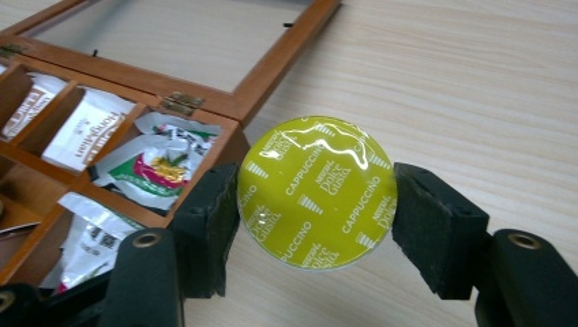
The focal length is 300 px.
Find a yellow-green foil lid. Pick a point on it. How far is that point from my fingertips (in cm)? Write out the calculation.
Where the fingertips would meet: at (311, 180), depth: about 11.2 cm
Yellow-green foil lid: at (318, 192), depth: about 8.4 cm
Ahead = object depth - fingertip depth = 8.4 - 11.2 = -2.8 cm
Right of the fingertips: about 0.0 cm
Down from the fingertips: about 0.2 cm
Distance = sqrt(ahead^2 + right^2 + down^2) = sqrt((-2.8)^2 + 0.0^2 + 0.2^2) = 2.8 cm
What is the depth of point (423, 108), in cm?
21.5
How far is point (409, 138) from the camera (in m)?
0.205
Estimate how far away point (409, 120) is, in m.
0.212
